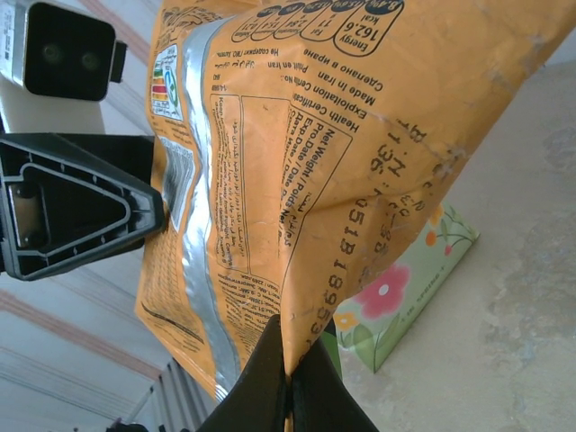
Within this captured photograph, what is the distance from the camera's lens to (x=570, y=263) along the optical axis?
33.0 cm

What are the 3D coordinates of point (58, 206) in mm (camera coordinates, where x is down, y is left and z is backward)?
(-3, 106, -164)

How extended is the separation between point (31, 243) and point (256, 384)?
0.15m

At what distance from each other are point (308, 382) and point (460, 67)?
0.06 meters

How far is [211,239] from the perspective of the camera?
10.7cm

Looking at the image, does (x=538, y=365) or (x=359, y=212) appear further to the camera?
(x=538, y=365)

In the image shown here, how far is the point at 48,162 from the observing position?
15.6cm

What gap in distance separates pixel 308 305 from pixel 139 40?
2.478 ft

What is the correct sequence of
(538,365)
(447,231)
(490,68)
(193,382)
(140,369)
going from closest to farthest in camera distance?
(490,68), (538,365), (447,231), (193,382), (140,369)

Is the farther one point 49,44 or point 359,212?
point 49,44

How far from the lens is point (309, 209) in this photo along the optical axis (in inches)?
2.74

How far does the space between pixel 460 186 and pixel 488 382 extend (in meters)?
0.26

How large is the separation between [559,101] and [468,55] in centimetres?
52.4

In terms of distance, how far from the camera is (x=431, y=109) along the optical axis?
0.06 meters

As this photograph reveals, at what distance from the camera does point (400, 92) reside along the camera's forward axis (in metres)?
0.06

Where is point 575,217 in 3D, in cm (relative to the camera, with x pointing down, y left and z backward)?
(0.4, -29.0, -35.2)

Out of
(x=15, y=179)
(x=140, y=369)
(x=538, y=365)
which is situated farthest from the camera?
(x=140, y=369)

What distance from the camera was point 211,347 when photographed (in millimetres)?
131

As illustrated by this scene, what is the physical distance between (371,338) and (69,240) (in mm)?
314

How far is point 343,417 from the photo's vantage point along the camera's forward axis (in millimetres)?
57

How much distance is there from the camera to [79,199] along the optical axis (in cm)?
16.8

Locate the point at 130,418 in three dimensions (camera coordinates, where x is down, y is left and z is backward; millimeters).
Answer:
(437, 331, -751)

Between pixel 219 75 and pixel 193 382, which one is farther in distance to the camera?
pixel 193 382
